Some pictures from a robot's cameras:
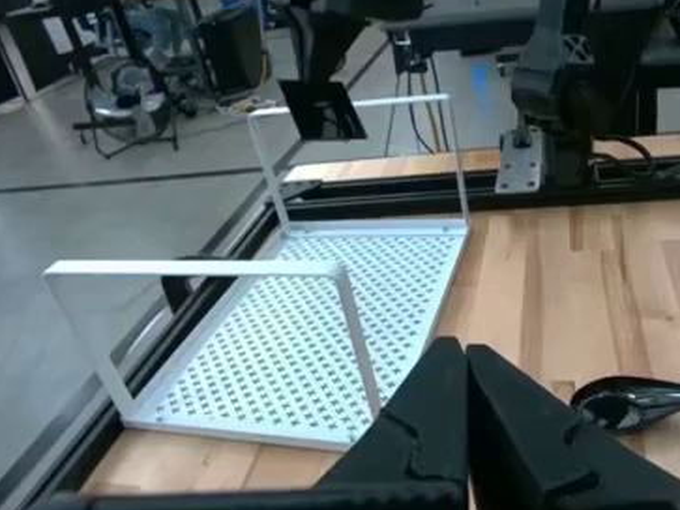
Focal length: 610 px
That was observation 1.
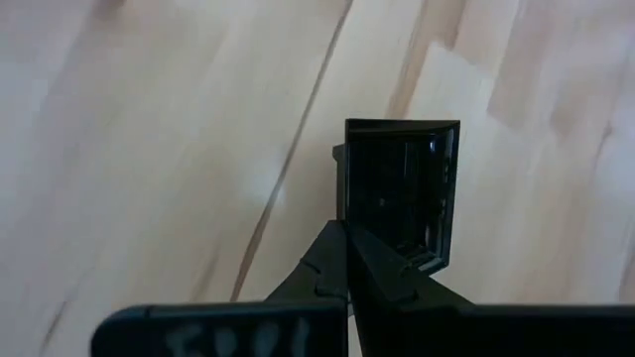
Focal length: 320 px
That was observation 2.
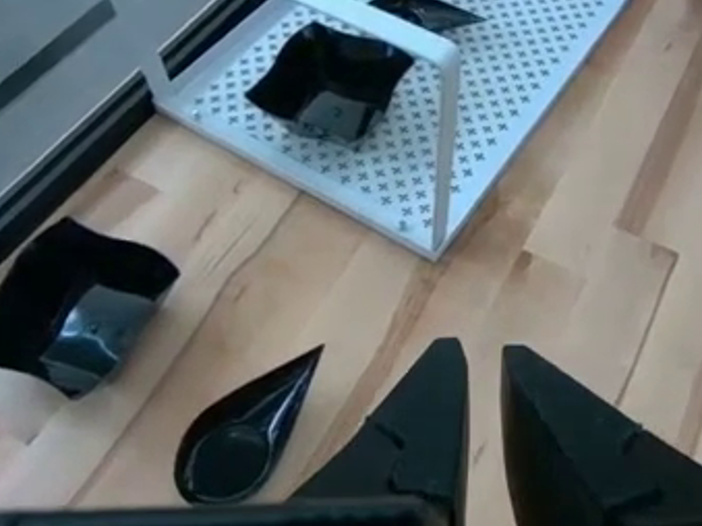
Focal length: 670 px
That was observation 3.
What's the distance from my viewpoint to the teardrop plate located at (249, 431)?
0.348 m
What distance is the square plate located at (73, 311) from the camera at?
0.401 m
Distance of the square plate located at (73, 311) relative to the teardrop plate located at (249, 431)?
0.131 m
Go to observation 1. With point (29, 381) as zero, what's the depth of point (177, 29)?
2.153 m
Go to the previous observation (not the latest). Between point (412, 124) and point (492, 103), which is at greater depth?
point (492, 103)
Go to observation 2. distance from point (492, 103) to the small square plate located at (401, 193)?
0.082 m
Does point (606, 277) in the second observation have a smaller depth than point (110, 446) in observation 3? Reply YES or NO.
YES
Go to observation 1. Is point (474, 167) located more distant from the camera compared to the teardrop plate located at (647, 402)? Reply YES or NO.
YES
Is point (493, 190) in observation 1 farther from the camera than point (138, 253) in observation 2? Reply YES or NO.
YES
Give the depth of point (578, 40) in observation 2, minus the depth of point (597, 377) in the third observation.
-0.170 m
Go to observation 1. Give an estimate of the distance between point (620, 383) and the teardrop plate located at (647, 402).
0.027 m
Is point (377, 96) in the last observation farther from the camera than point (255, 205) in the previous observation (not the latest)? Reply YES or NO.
YES
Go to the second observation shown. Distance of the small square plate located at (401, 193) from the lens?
0.129 m
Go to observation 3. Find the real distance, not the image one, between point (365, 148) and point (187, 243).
0.130 m
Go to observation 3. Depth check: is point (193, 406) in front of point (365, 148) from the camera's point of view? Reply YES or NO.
YES
